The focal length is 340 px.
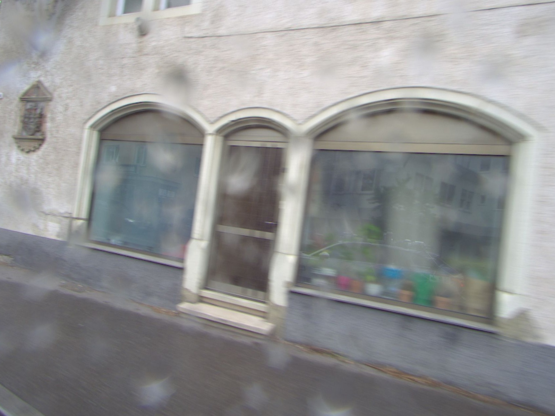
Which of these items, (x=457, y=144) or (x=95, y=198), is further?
(x=95, y=198)

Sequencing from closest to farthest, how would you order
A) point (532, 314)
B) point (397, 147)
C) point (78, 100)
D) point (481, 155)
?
point (532, 314), point (481, 155), point (397, 147), point (78, 100)

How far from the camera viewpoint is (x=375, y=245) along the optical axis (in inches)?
157

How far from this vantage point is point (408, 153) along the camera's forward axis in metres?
3.84

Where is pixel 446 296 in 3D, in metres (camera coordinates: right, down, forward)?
(1.78, 0.90, 3.66)

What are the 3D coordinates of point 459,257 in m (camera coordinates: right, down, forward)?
(2.11, 0.55, 4.05)

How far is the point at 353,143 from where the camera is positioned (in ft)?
13.5

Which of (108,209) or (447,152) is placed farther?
(108,209)

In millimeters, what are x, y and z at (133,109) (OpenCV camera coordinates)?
(-2217, -1457, 5213)

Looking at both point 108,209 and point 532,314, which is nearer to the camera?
point 532,314

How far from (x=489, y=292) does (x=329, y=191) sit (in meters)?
2.05

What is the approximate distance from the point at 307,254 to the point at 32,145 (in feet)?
16.8

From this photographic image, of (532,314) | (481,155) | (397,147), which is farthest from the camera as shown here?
(397,147)

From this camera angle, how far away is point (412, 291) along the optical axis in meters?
3.81

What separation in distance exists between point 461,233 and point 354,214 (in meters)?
1.18

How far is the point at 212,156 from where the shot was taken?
4.60 m

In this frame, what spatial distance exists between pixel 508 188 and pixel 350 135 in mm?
1684

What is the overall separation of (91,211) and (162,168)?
135cm

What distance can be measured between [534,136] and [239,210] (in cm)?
371

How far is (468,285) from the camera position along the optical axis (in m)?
3.76

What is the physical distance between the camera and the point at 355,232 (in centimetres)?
433

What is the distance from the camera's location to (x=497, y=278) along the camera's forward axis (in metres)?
3.58

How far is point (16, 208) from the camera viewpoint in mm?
5877
